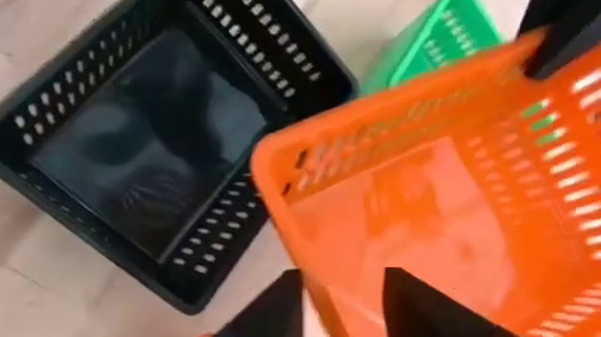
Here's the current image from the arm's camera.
Poking the black basket at (210, 3) so it moves away from the image's vertical centre line: right or left side? right
Would tapping the orange basket at (527, 189) from the right move it closer to the middle of the image? yes
